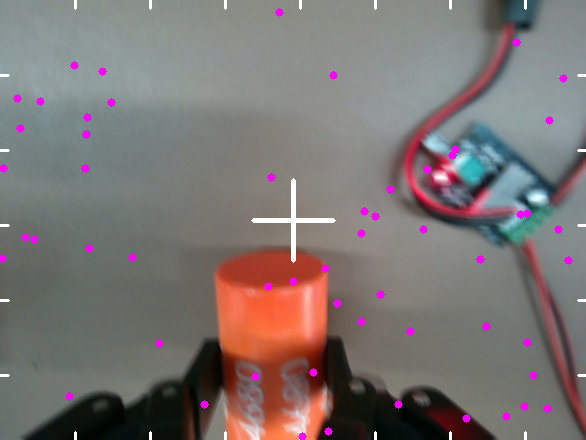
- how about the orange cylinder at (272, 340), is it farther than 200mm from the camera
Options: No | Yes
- No
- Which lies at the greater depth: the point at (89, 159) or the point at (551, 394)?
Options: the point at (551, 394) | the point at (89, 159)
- the point at (551, 394)
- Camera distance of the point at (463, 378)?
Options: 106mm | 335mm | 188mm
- 188mm
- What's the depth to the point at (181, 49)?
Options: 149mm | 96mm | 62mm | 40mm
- 149mm
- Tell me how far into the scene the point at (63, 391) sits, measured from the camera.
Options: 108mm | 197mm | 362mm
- 197mm
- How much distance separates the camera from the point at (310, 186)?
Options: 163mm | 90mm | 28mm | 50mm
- 163mm
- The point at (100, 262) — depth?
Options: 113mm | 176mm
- 176mm
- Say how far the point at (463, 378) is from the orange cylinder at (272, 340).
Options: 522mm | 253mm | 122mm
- 122mm
